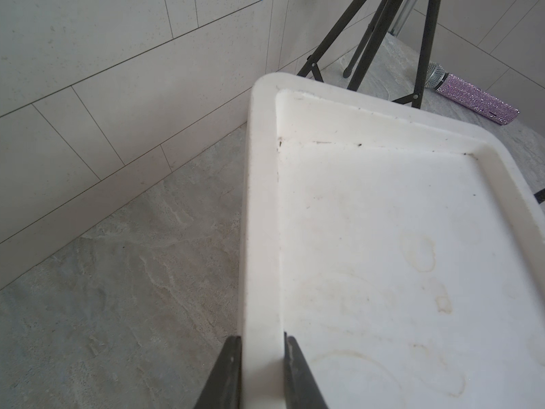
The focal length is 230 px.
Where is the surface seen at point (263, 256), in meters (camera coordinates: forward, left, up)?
(0.091, 0.004, -0.020)

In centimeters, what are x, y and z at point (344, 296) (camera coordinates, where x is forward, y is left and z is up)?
(11.2, -3.5, -4.3)

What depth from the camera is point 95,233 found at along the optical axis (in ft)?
1.12

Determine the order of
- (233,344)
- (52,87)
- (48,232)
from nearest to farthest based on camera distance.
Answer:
(233,344)
(52,87)
(48,232)

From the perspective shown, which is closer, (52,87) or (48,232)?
(52,87)

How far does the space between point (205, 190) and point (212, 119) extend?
120 mm

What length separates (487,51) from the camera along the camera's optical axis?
64.3cm

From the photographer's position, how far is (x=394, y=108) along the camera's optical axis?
6.27 inches

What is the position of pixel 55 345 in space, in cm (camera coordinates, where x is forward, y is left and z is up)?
(27.4, 27.9, -17.0)

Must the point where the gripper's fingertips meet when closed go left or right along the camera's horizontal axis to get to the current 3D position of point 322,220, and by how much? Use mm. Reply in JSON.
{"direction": "right", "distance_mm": 31}

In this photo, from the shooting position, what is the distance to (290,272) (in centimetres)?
11.2

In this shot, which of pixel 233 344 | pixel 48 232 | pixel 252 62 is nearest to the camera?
pixel 233 344

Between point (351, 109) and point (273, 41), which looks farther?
point (273, 41)

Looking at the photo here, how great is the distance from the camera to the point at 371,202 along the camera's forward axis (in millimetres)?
141

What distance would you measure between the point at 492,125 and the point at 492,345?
26.76 inches

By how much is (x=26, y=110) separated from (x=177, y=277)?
24.1 cm

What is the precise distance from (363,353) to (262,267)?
0.06 meters

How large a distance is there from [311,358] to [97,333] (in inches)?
12.87

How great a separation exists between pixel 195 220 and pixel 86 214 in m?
0.15

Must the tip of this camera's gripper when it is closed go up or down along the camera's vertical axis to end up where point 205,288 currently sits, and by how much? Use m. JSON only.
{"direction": "down", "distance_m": 0.063}

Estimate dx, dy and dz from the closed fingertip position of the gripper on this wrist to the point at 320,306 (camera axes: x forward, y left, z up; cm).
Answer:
(1.5, -2.6, 0.9)

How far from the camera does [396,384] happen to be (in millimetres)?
100

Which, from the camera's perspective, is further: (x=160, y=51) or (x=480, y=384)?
(x=160, y=51)

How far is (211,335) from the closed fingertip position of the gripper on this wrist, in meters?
0.26

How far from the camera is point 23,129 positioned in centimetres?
22.3

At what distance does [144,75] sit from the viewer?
285mm

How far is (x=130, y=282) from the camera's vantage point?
0.32m
